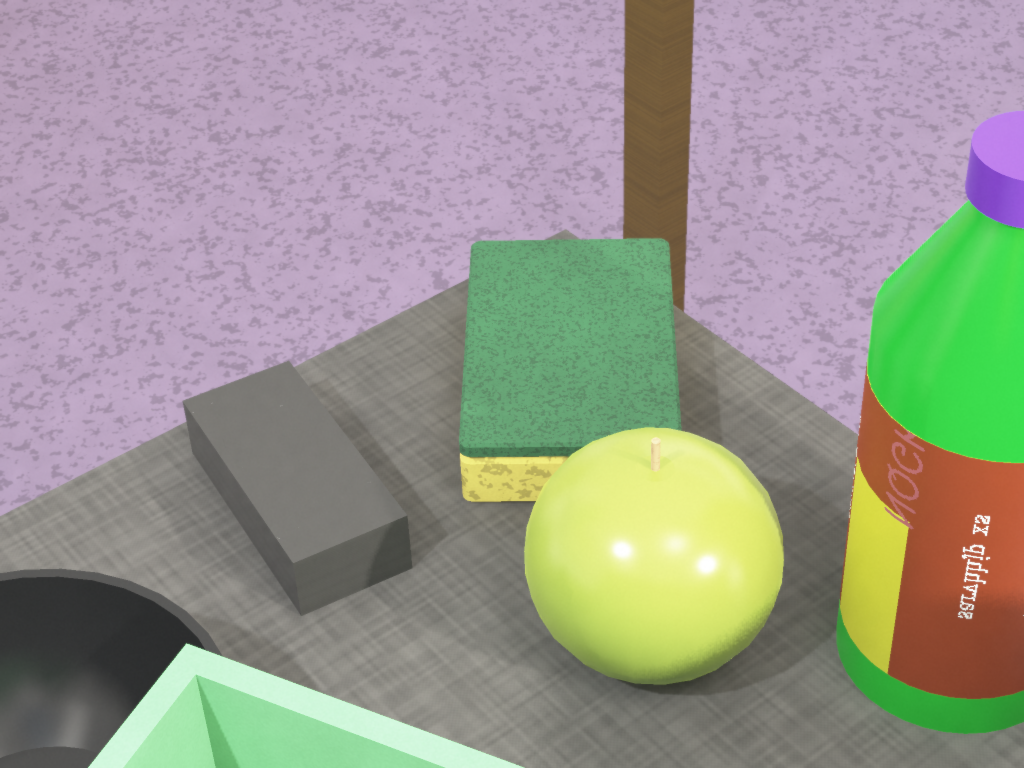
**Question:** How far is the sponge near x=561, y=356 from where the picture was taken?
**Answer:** 62.5 centimeters

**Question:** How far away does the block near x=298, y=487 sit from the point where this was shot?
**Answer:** 58.7 centimeters

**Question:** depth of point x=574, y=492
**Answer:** 52.6 centimeters

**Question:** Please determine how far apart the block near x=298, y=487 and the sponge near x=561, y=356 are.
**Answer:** 9.8 centimeters

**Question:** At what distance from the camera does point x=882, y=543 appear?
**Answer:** 50.9 centimeters

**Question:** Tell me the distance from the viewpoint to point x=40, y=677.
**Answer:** 53.9 centimeters

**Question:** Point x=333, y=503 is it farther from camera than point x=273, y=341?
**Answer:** No

